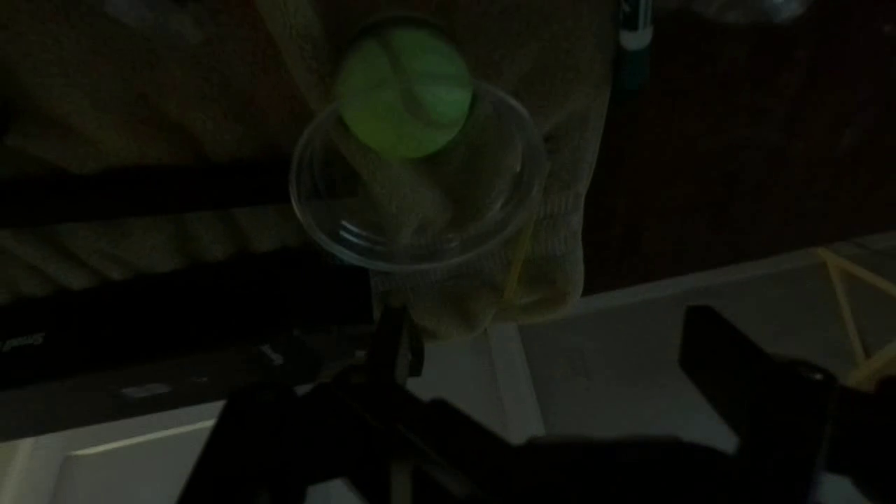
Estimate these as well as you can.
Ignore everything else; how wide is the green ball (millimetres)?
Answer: 57
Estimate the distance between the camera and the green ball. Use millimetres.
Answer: 212
